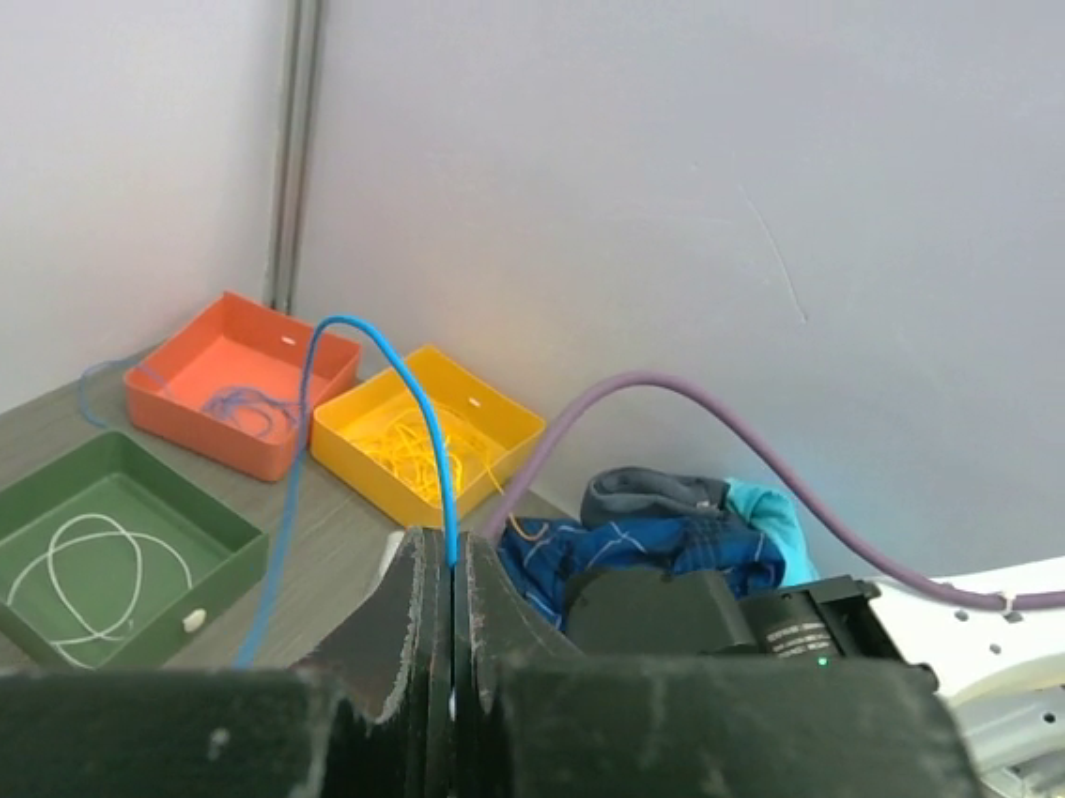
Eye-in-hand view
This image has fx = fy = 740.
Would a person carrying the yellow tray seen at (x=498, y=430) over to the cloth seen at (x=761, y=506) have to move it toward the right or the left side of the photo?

Right

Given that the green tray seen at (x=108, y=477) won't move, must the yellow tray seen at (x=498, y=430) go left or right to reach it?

Left

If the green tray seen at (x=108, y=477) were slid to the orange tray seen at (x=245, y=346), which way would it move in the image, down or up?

Up

